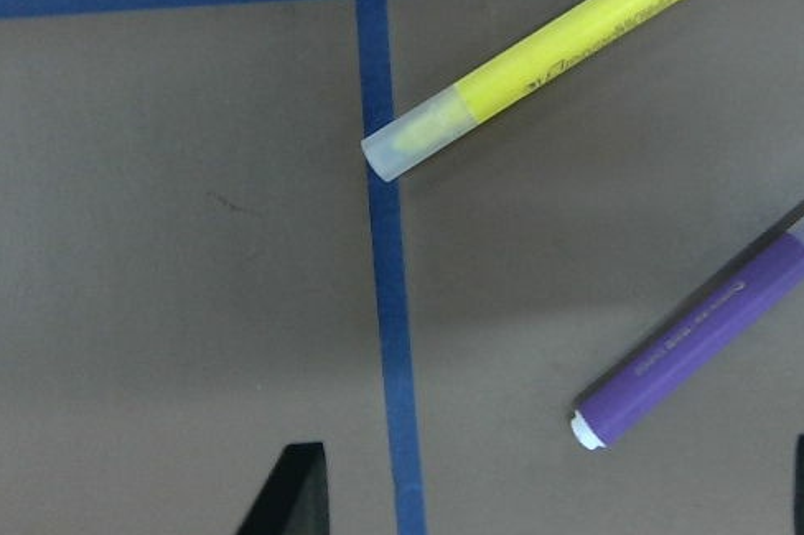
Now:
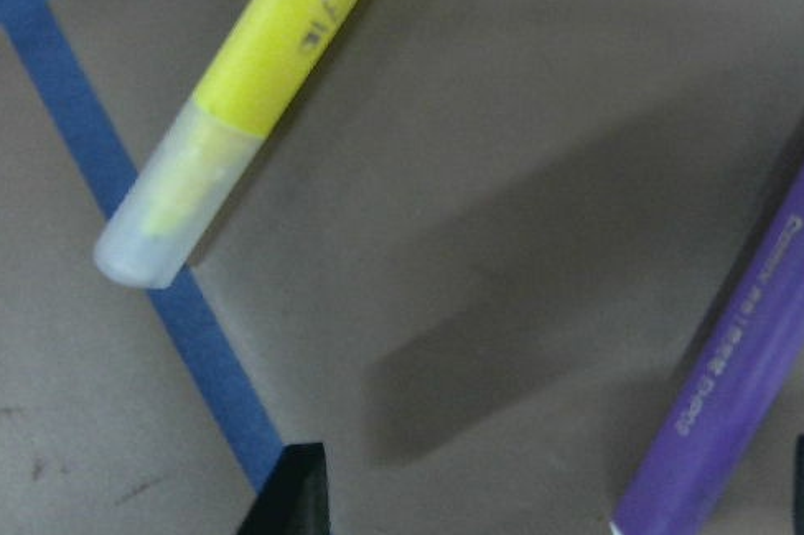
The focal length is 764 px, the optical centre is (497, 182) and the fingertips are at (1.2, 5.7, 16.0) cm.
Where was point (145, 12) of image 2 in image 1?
[439, 26]
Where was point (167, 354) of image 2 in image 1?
[362, 219]
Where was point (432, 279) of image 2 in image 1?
[529, 238]
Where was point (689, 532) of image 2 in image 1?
[623, 429]
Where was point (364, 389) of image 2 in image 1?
[466, 285]
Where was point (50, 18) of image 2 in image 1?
[383, 6]
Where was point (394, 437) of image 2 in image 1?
[470, 316]
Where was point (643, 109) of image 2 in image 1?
[682, 194]
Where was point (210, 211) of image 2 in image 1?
[433, 149]
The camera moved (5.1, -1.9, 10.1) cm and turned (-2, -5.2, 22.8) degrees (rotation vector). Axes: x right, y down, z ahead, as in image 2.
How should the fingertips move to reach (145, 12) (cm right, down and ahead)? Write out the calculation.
In image 1: (439, 26)
Lens distortion: small
Corrected for the turn = (439, 26) rotated by (2, 5.2, -22.8) degrees = (445, 21)
Disparity in x = 445 − 145 = 300 px
Pixels from centre = 445 − 497 = -52 px
Depth = (focal length × move right − pixels from centre × move ahead) ÷ disparity = (764 × 5.1 − (-52) × 10.1) ÷ 300 = (3896.4 − (-525.2)) ÷ 300 = 4421.6 ÷ 300 = 14.7 cm
Right of the camera = (x − centre x) × depth ÷ focal length = (145 − 497) × 14.7 ÷ 764 = -6.8 cm
Down from the camera = (y − centre y) × depth ÷ focal length = (12 − 182) × 14.7 ÷ 764 = -3.3 cm
From the fingertips = (right, down, depth) − fingertips = (-6.8, -3.3, 14.7) − (1.2, 5.7, 16.0) = (-8.0, -9.0, -1.3) cm
Would closing now pinch that exact spot? no
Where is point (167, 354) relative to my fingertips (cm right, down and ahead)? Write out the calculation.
In image 1: (362, 219)
Lens distortion: small
Corrected for the turn = (362, 219) rotated by (2, 5.2, -22.8) degrees = (450, 228)
Disparity in x = 450 − 167 = 283 px
Pixels from centre = 450 − 497 = -47 px
Depth = (focal length × move right − pixels from centre × move ahead) ÷ disparity = (764 × 5.1 − (-47) × 10.1) ÷ 283 = (3896.4 − (-474.7)) ÷ 283 = 4371.1 ÷ 283 = 15.4 cm
Right of the camera = (x − centre x) × depth ÷ focal length = (167 − 497) × 15.4 ÷ 764 = -6.7 cm
Down from the camera = (y − centre y) × depth ÷ focal length = (354 − 182) × 15.4 ÷ 764 = 3.5 cm
From the fingertips = (right, down, depth) − fingertips = (-6.7, 3.5, 15.4) − (1.2, 5.7, 16.0) = (-7.9, -2.2, -0.6) cm
Would closing now pinch that exact spot? no
